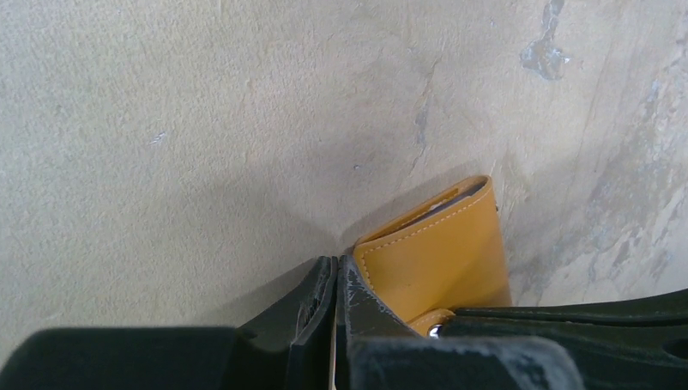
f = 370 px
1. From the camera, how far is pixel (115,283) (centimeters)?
12.0
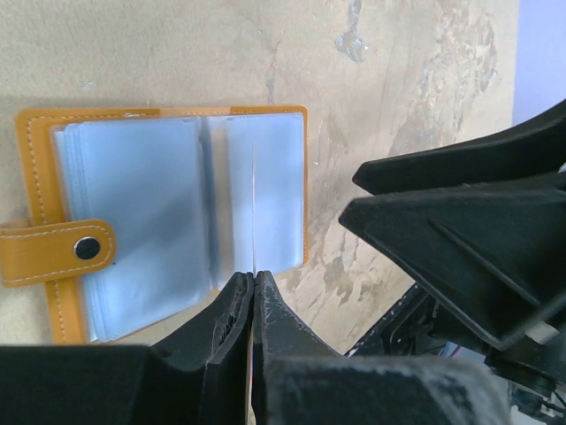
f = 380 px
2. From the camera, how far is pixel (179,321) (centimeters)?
20.6
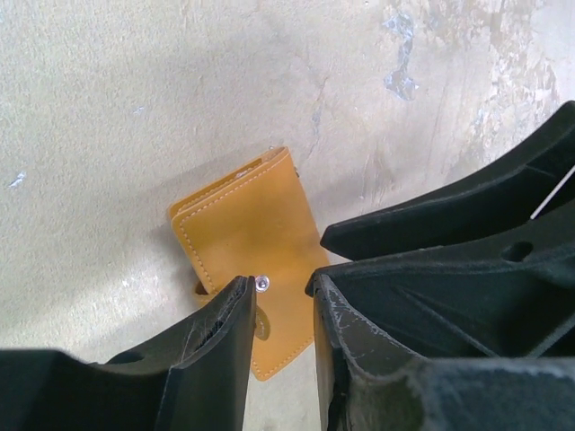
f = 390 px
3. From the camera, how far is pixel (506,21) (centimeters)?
34.2
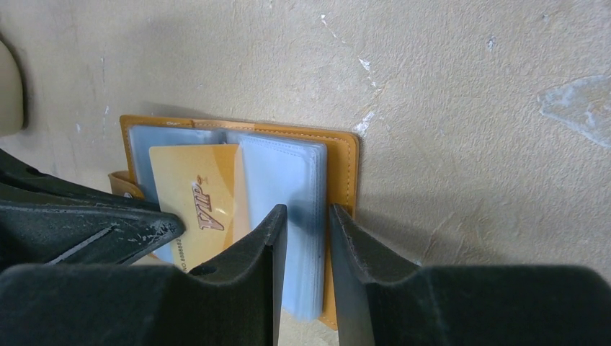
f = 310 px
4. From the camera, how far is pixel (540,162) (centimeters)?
10.8
